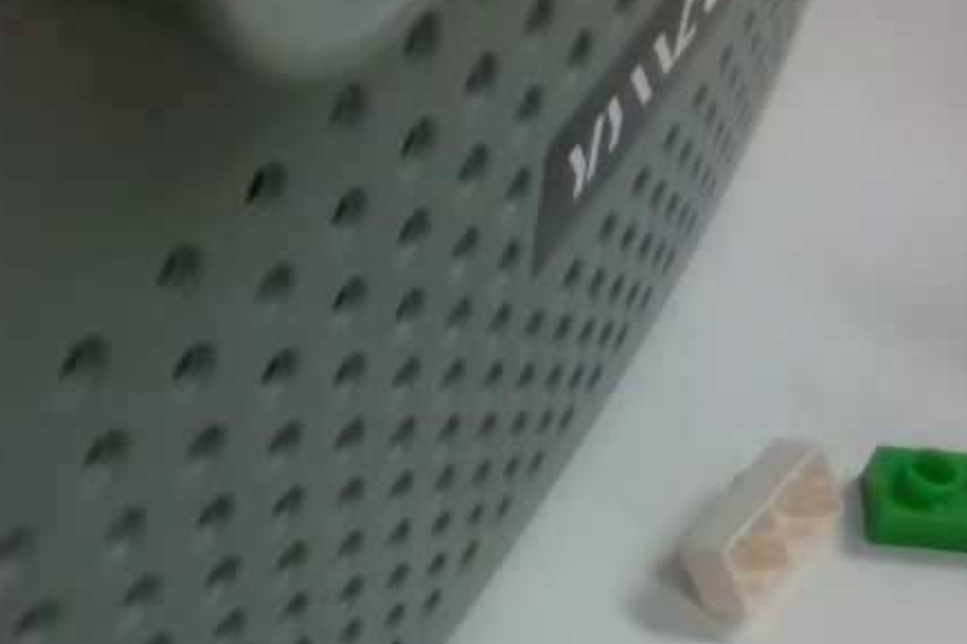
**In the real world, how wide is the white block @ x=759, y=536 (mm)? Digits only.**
21

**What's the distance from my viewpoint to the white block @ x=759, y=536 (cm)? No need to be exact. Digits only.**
23

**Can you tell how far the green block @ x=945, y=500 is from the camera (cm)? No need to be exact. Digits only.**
24

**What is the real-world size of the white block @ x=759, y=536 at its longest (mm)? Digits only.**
35

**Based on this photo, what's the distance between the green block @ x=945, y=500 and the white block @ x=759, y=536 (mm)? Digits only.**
37

